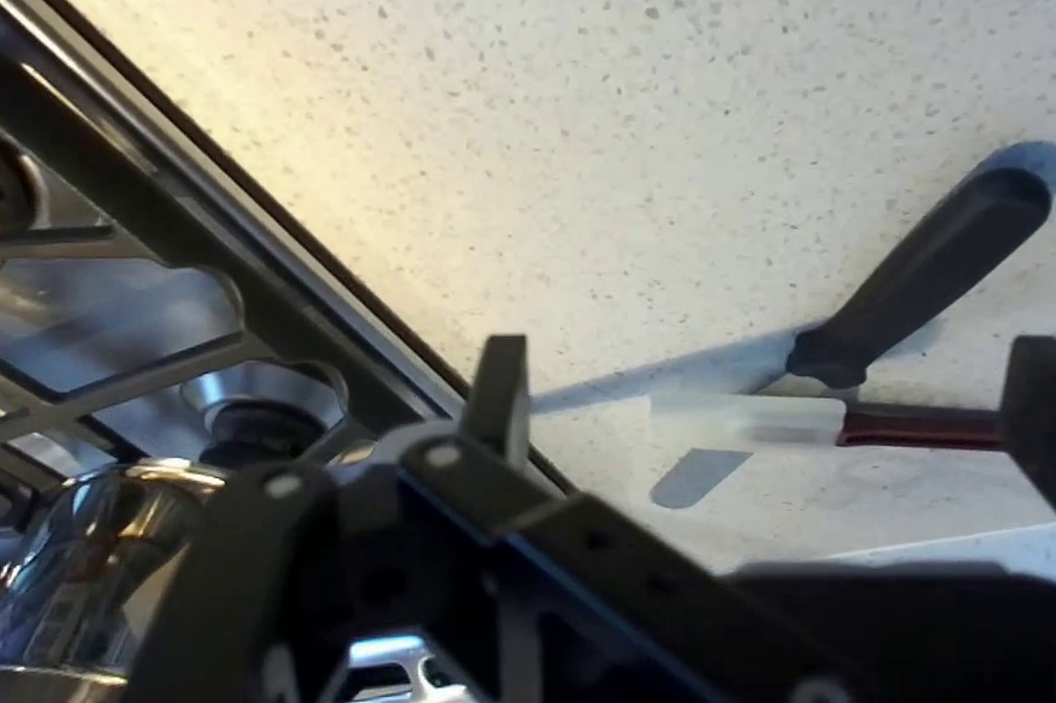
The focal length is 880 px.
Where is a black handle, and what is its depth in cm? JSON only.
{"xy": [988, 218], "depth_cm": 29.6}
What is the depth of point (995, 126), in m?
0.295
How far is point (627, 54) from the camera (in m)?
0.290
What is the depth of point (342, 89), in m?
0.311
